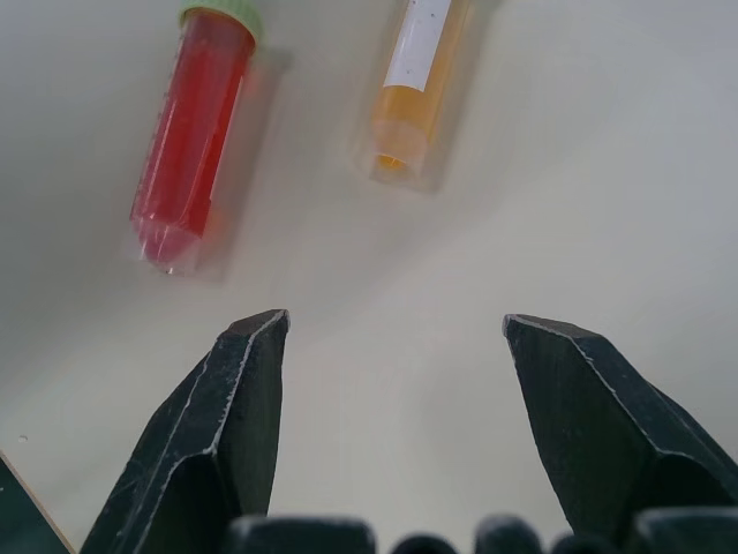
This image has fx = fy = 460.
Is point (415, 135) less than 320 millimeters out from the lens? yes
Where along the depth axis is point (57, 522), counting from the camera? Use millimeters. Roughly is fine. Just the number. 174
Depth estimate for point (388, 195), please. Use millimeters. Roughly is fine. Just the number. 198
